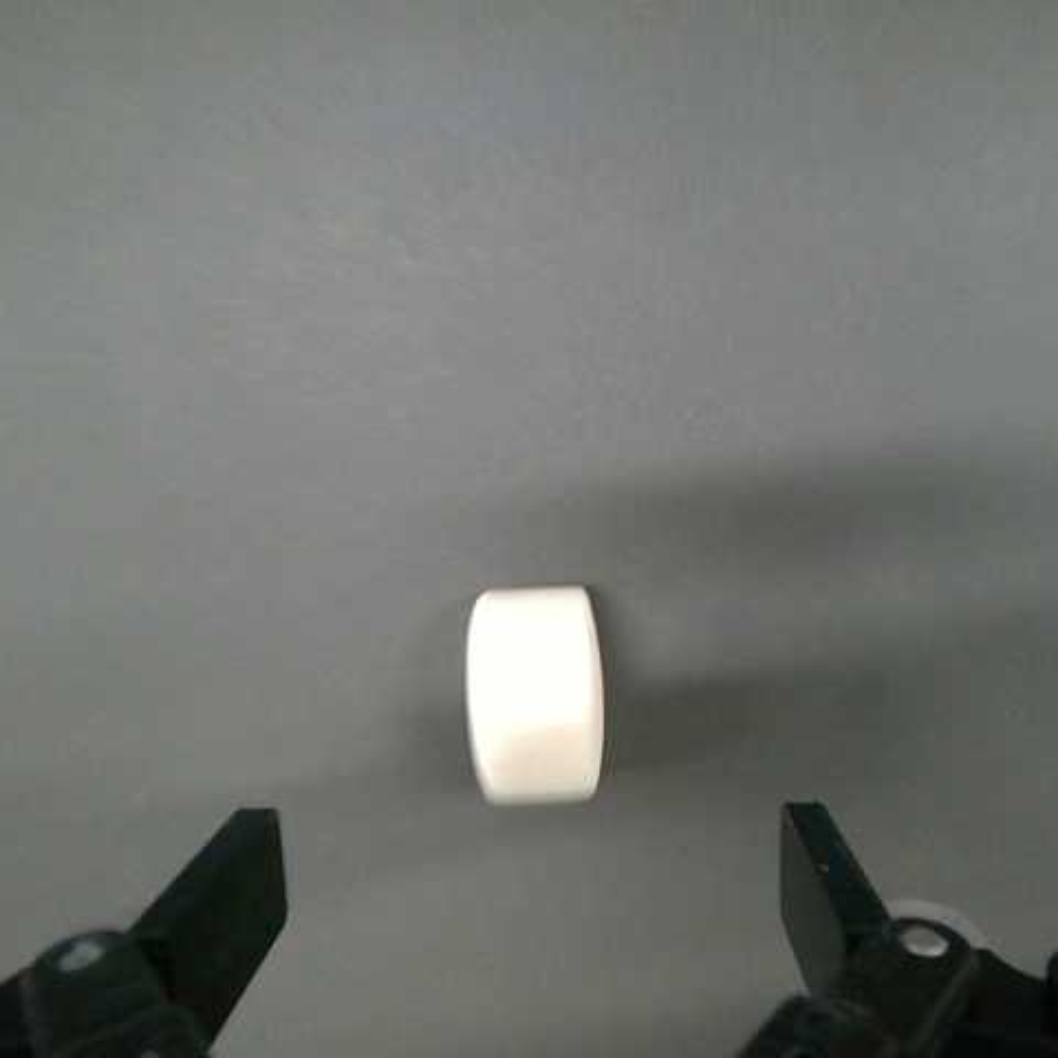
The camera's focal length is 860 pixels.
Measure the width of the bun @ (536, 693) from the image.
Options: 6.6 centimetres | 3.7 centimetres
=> 3.7 centimetres
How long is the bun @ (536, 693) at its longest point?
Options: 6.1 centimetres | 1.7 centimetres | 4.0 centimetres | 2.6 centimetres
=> 6.1 centimetres
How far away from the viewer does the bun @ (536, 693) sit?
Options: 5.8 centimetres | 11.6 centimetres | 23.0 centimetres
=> 23.0 centimetres
